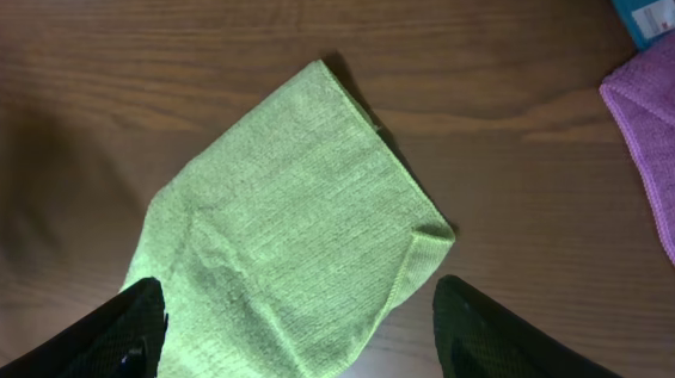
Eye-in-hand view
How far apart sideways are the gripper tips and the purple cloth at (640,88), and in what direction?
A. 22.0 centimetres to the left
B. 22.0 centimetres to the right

B.

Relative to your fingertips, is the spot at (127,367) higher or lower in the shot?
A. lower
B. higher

A.

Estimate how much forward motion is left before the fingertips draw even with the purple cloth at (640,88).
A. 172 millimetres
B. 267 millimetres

A.

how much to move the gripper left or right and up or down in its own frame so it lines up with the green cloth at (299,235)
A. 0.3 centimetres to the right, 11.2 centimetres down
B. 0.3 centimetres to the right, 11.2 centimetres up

A.

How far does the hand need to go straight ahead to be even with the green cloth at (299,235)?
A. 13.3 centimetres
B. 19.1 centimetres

B.

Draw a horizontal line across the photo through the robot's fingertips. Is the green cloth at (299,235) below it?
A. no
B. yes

A.

